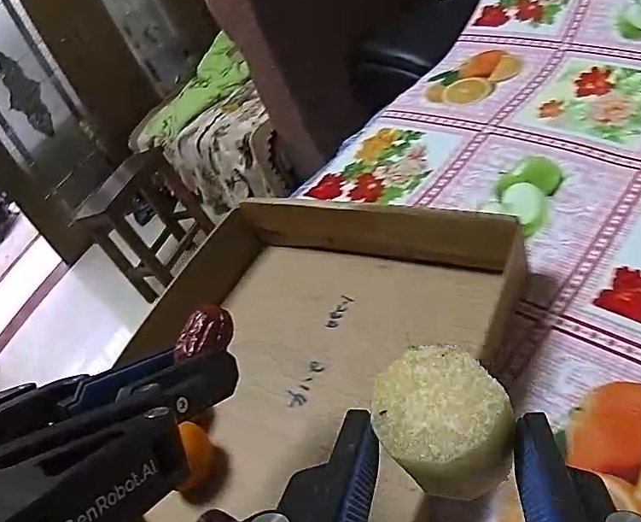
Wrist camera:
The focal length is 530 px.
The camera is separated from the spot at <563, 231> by one foot.
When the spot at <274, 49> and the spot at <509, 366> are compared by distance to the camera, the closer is the spot at <509, 366>.
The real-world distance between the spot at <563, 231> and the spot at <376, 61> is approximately four feet.
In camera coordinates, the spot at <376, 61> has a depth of four feet.
